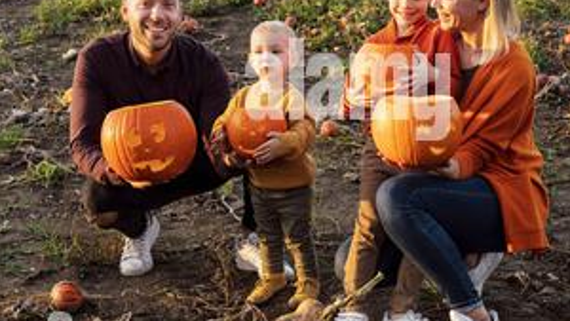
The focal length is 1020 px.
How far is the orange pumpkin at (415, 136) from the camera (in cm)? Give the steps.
Edge pixels: (370, 130), (461, 130)
Real span ≈ 32.1 cm
Span in pixels = 461 - 370 = 91 px
Distance = focal length × real span / span in pixels = 1020 × 32.1 / 91 = 359.8 cm
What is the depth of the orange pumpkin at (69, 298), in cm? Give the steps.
Edge pixels: (49, 296), (84, 296)
Real span ≈ 13.8 cm
Span in pixels = 84 - 49 = 35 px
Distance = focal length × real span / span in pixels = 1020 × 13.8 / 35 = 402.2 cm
